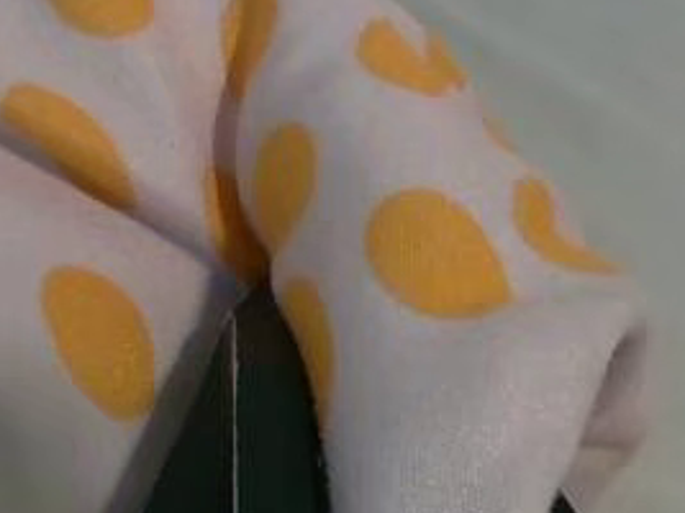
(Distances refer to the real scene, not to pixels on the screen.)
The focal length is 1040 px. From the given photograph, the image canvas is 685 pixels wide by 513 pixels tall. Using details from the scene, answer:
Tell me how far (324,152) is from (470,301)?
2.4 cm

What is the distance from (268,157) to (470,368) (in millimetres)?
38

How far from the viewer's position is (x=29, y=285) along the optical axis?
3.50 inches

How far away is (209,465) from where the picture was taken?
2.93 inches

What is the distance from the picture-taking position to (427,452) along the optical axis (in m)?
0.070

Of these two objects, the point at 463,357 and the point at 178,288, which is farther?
the point at 178,288

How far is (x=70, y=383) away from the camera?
87 millimetres

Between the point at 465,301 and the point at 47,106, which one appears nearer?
the point at 465,301

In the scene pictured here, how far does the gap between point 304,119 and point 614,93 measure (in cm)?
46.5

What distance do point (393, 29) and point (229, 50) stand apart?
19 millimetres

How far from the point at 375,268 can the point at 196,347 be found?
24mm

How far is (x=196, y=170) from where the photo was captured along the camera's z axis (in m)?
0.109

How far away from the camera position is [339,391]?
0.253 feet

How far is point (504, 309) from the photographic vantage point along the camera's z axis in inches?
3.11

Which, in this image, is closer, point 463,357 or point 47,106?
point 463,357

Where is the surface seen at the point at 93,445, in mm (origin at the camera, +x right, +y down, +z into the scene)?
(-21, 16, 87)

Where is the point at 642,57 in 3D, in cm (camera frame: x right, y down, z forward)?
(15.6, -10.5, 55.9)

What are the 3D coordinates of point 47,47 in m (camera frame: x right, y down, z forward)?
(-0.031, -0.022, 0.105)

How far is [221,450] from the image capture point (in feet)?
0.246

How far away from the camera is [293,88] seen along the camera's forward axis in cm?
10.7
